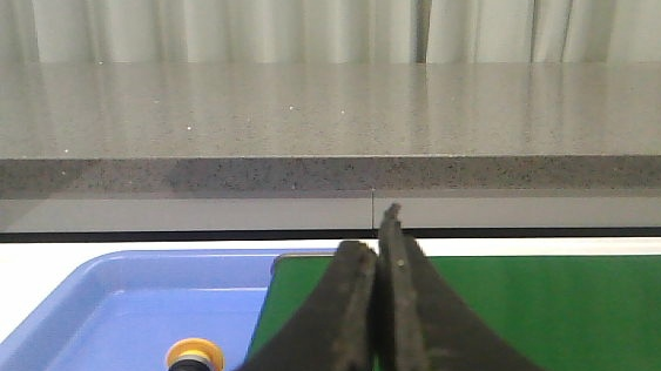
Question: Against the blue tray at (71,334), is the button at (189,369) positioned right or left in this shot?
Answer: right

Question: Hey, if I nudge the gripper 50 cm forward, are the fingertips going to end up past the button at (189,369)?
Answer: yes

